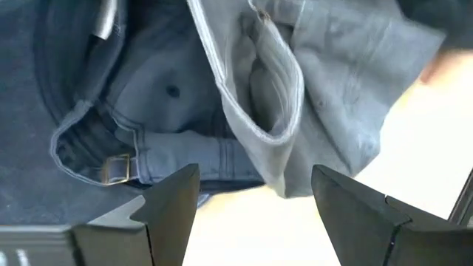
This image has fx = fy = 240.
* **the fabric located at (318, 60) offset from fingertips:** Right 55 mm, up 46 mm, forward 110 mm.
